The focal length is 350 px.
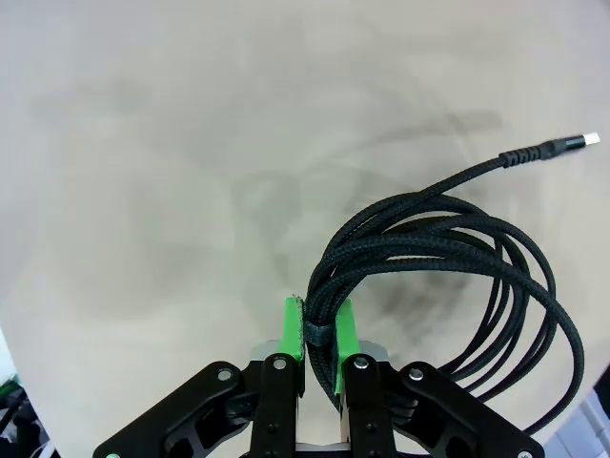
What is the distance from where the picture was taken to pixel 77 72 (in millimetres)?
156

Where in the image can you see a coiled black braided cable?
(448, 277)

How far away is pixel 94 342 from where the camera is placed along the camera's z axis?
230 mm

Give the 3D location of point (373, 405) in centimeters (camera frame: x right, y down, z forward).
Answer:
(1.8, 4.5, 8.4)

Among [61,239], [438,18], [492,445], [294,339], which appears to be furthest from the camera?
[61,239]

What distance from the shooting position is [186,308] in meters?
0.208

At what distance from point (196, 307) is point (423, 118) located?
0.560 feet

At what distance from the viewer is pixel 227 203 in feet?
0.594

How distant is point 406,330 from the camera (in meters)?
0.203

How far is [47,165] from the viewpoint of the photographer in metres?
0.178

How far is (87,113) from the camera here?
16.6 cm

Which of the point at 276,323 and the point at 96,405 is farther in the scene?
the point at 96,405

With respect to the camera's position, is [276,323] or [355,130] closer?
[355,130]

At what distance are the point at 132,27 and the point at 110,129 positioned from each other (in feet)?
0.196

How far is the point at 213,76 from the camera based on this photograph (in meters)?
0.157

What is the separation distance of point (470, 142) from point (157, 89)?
16.6 cm

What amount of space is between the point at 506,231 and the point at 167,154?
17.3 cm

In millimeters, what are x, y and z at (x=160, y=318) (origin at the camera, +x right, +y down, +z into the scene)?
(-98, 55, 213)
